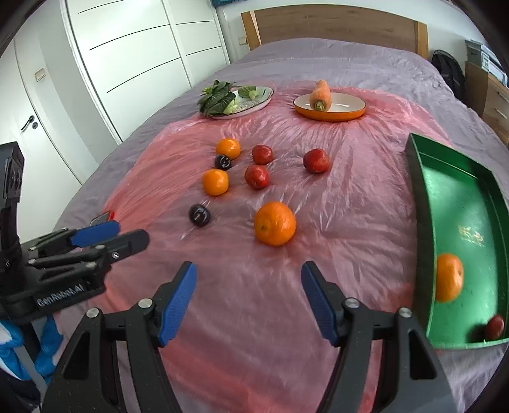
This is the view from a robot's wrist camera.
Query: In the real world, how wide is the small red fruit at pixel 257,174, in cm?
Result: around 3.1 cm
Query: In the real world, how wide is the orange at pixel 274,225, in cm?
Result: around 4.1 cm
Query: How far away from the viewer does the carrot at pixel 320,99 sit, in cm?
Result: around 33.0 cm
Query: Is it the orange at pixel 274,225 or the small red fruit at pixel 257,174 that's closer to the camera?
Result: the orange
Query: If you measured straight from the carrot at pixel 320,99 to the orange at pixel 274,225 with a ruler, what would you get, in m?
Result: around 0.308 m
